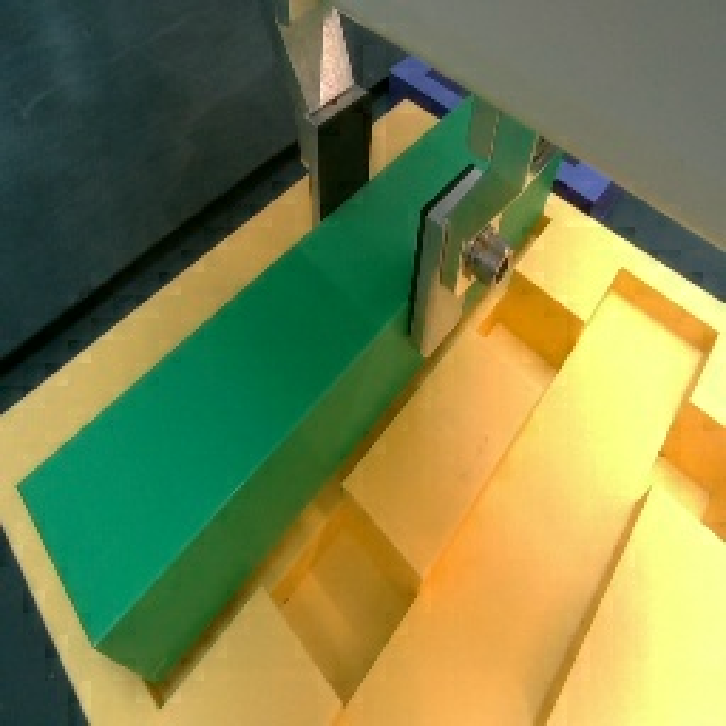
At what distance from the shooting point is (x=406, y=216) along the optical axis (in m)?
0.14

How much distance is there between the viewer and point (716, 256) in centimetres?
27.0

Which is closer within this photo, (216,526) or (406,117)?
(216,526)

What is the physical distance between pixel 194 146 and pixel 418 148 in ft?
0.56

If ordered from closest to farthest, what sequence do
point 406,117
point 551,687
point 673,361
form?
1. point 551,687
2. point 673,361
3. point 406,117

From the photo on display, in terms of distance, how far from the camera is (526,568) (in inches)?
5.50

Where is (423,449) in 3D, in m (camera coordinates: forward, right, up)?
(0.148, 0.023, -0.021)

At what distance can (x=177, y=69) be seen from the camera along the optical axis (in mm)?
264

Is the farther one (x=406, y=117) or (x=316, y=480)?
(x=406, y=117)

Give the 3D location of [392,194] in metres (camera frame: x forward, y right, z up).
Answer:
(0.149, 0.013, 0.043)

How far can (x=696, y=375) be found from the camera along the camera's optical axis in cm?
17.0

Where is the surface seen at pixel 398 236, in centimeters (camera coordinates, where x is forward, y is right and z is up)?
(14.0, 1.4, 3.1)

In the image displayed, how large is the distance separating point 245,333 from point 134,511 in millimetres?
43

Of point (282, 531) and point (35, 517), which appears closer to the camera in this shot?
point (35, 517)

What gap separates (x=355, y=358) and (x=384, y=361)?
0.02 metres

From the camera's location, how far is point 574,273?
18.6 cm

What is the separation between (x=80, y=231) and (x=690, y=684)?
0.29 metres

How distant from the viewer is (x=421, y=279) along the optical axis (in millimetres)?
119

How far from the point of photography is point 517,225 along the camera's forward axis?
18.1 cm

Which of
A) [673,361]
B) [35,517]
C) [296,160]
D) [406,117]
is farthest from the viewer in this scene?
[296,160]

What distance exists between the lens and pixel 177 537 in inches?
3.74

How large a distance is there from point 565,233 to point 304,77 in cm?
13.3

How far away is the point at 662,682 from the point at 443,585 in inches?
2.31
